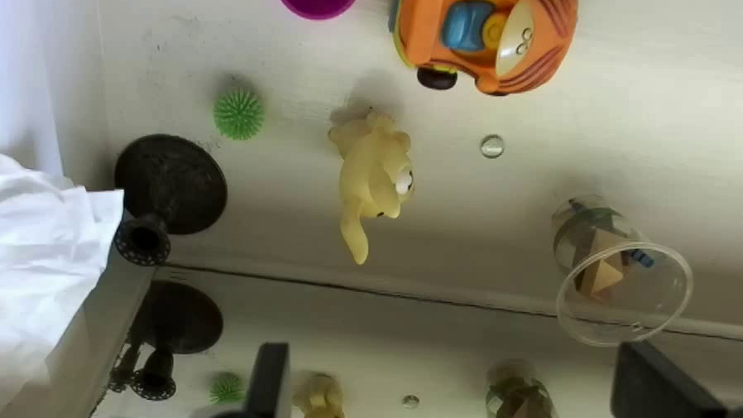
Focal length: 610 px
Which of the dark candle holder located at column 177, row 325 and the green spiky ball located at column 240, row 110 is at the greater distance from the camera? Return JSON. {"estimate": "dark candle holder"}
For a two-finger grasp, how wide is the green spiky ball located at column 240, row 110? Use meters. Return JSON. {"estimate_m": 0.037}
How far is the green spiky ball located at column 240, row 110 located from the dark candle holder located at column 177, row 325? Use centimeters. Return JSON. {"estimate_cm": 24.7}
